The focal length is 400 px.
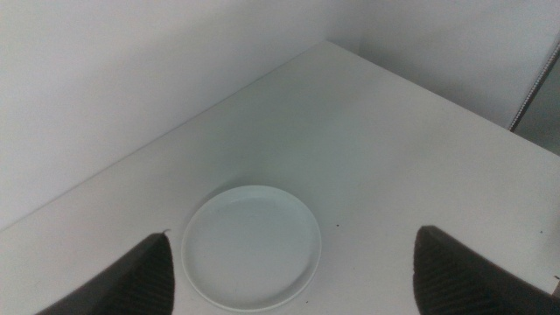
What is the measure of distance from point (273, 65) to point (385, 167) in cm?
33.9

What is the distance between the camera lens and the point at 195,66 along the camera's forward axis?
68.8cm

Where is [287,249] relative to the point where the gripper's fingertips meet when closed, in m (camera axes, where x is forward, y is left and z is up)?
(0.443, -0.007, -0.099)

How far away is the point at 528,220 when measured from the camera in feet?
1.915

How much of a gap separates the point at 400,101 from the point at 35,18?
1.970 feet

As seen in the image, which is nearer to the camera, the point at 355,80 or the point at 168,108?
the point at 168,108

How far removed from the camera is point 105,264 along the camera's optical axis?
55.8 centimetres

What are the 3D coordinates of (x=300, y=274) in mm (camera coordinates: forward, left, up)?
(536, -28, -158)

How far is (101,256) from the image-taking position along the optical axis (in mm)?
569

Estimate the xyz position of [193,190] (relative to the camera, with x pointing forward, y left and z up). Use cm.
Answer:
(64.9, 14.1, -5.3)

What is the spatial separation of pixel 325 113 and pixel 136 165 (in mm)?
353

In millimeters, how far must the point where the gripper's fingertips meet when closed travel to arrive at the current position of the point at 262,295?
421

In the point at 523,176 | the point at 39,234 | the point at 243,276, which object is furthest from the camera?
the point at 523,176

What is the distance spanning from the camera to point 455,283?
9.4cm

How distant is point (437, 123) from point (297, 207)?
0.316 metres

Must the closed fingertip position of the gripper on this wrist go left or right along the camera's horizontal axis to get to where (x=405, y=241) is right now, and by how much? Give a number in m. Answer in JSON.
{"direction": "right", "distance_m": 0.174}

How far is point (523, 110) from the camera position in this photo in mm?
804

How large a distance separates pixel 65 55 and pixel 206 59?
23.7 cm

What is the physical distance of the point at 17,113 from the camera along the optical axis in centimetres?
51.1

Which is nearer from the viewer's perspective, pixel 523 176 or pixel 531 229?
pixel 531 229

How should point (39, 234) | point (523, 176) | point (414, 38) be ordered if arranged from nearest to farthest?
point (39, 234) < point (523, 176) < point (414, 38)

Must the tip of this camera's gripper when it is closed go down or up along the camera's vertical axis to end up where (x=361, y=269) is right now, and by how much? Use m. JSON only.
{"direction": "down", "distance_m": 0.119}

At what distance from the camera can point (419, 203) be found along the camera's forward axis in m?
0.605

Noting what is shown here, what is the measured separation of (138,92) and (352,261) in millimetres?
415

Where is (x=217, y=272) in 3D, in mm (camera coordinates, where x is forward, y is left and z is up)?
(544, 85, -157)

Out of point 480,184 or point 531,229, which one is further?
point 480,184

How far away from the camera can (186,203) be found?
0.632 m
